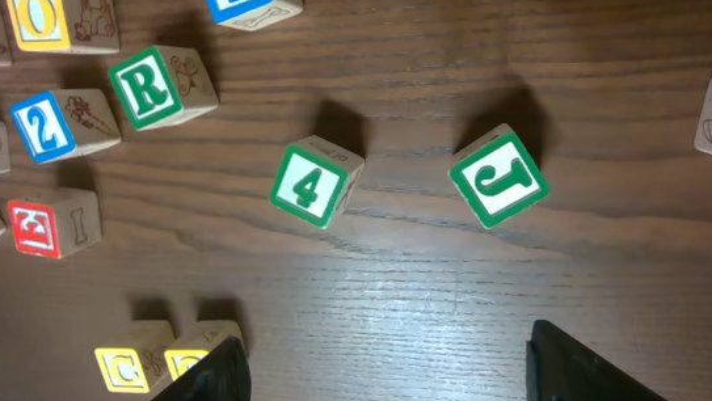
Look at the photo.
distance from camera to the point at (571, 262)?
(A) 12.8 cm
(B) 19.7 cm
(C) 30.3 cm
B

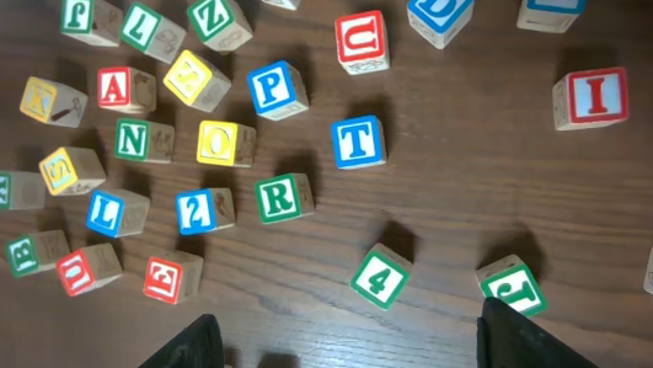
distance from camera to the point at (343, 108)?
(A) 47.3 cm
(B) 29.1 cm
B

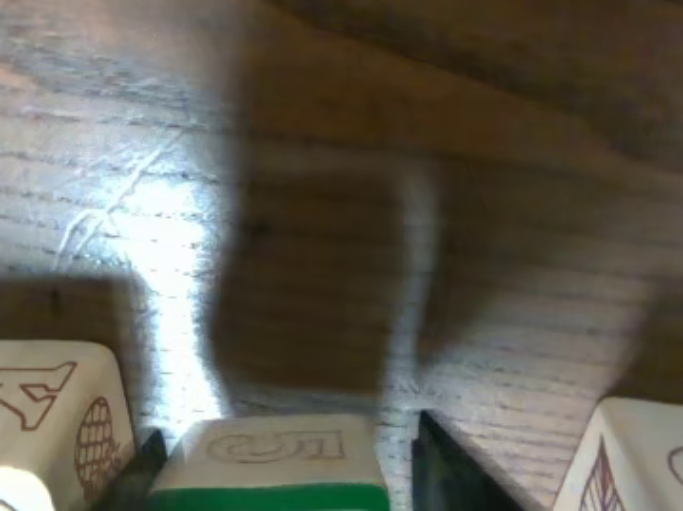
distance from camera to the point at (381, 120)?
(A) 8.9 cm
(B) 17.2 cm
A

